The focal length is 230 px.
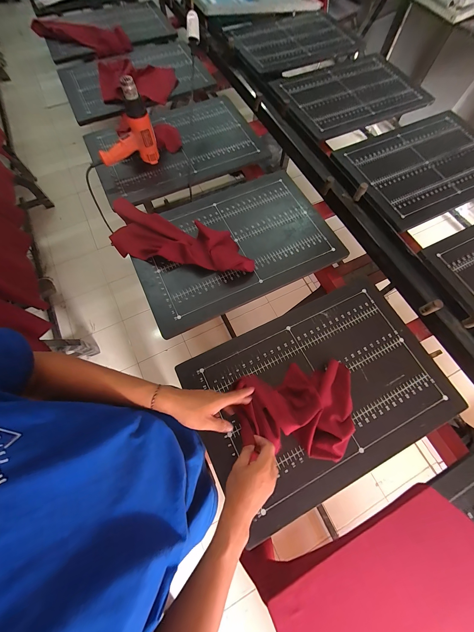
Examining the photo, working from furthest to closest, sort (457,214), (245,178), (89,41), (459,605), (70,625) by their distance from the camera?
1. (457,214)
2. (89,41)
3. (245,178)
4. (459,605)
5. (70,625)

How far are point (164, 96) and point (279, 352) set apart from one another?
1.294m

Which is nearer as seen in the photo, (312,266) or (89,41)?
(312,266)

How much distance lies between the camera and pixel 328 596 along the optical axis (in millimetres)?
449

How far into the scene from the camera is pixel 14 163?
1.932m

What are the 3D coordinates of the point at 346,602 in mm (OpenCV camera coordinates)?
(212, 554, 452)

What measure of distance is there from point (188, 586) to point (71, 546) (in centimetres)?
22.6

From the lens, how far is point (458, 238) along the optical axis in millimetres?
752

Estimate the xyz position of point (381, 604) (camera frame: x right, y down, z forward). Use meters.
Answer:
(0.283, 0.565, 0.457)

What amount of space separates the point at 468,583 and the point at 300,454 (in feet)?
1.253

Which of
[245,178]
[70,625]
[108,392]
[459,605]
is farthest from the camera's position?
[245,178]

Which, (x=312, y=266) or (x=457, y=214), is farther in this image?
(x=457, y=214)

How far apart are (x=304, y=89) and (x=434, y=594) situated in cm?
164.9

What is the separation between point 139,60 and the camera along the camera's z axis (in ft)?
3.636

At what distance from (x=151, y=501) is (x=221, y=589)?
15.3cm

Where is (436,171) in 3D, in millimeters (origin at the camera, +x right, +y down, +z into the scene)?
(725, -524, 847)

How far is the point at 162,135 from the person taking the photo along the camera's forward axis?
0.959 metres

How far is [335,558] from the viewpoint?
1.524 ft

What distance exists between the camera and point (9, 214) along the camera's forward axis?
1135 mm

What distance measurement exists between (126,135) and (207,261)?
1.890ft

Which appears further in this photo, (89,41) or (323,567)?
(89,41)

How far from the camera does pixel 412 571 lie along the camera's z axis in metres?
0.472

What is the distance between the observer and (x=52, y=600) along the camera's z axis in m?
0.176
